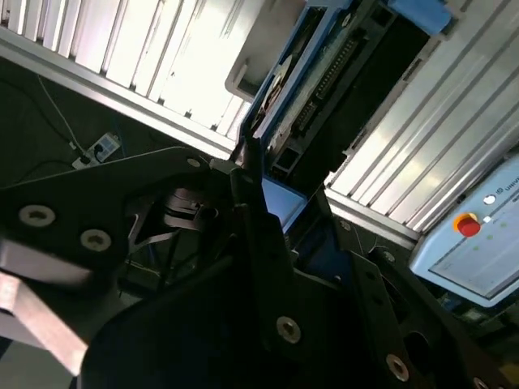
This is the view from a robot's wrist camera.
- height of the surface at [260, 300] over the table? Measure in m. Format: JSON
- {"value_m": 0.388}
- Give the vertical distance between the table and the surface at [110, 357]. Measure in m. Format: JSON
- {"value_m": 0.401}
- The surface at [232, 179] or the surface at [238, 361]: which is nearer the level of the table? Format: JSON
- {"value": "surface at [232, 179]"}
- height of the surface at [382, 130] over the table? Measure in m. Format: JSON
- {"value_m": 0.000}
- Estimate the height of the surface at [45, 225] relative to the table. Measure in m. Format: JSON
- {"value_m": 0.382}
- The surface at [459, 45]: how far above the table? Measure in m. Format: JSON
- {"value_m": 0.000}
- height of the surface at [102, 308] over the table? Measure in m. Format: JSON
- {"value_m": 0.390}
